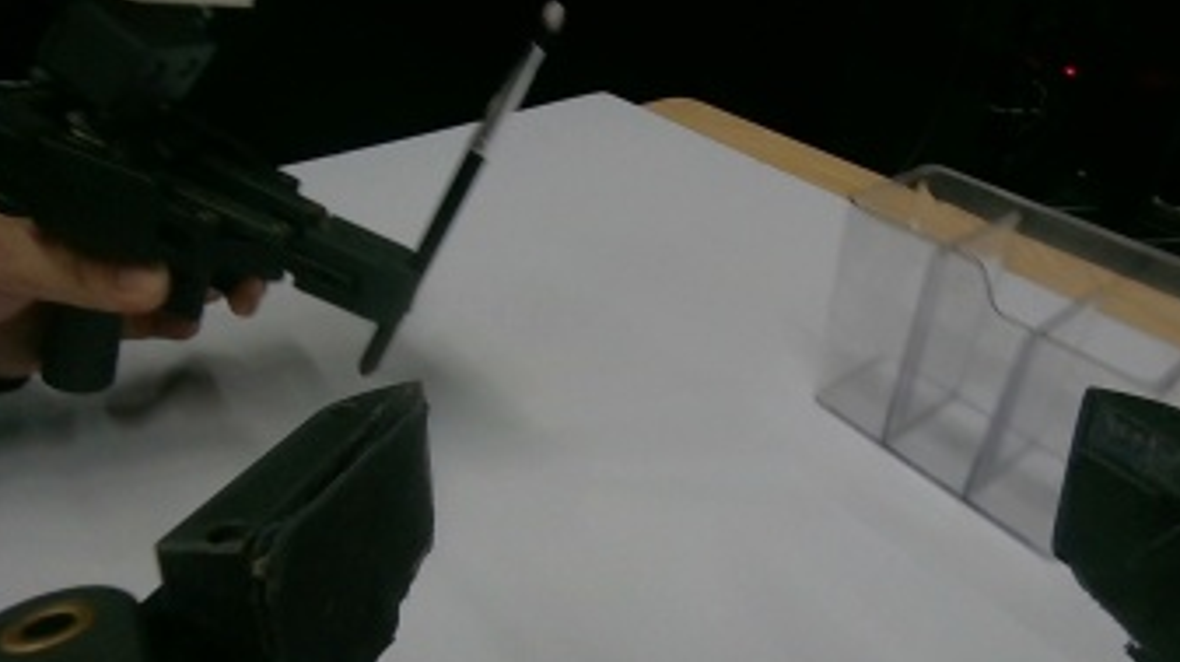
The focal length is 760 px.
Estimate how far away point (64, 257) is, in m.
0.248
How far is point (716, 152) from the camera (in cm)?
59.2
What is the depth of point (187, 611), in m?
0.060
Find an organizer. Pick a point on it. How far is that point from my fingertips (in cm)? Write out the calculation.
Where the fingertips would meet: pixel (727, 432), depth: about 11.2 cm
Organizer: pixel (999, 334), depth: about 26.7 cm
Forward = object depth - fingertip depth = 26.7 - 11.2 = 15.5 cm
Right of the fingertips: about 10.8 cm
Down from the fingertips: about -2.5 cm
Distance = sqrt(forward^2 + right^2 + down^2) = sqrt(15.5^2 + 10.8^2 + (-2.5)^2) = 19.1 cm
